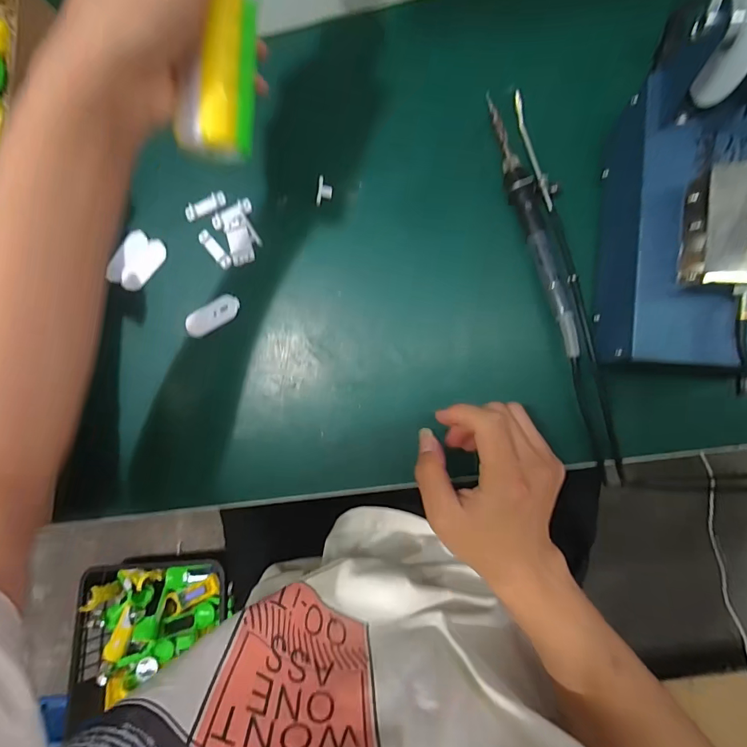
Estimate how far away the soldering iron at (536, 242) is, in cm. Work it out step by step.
Opposite edges: (489, 94), (577, 357)
Real size across the view ≈ 21.0 cm
Apparent size = √((577 - 489)² + (357 - 94)²) = 277 px
Focal length ≈ 430 px
Depth = focal length · real size / apparent size = 430 · 21.0 / 277 = 32.6 cm
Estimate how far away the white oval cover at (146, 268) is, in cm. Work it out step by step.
Opposite edges: (162, 242), (122, 287)
Real size across the view ≈ 5.4 cm
Apparent size = √((162 - 122)² + (287 - 242)²) = 60 px
Depth = focal length · real size / apparent size = 430 · 5.4 / 60 = 38.7 cm
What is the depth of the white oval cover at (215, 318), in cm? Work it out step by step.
Opposite edges: (186, 331), (239, 301)
Real size across the view ≈ 5.3 cm
Apparent size = √((239 - 186)² + (331 - 301)²) = 61 px
Depth = focal length · real size / apparent size = 430 · 5.3 / 61 = 37.4 cm
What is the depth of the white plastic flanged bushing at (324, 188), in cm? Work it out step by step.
Opposite edges: (322, 175), (318, 206)
Real size across the view ≈ 2.6 cm
Apparent size = √((322 - 318)² + (206 - 175)²) = 31 px
Depth = focal length · real size / apparent size = 430 · 2.6 / 31 = 36.1 cm
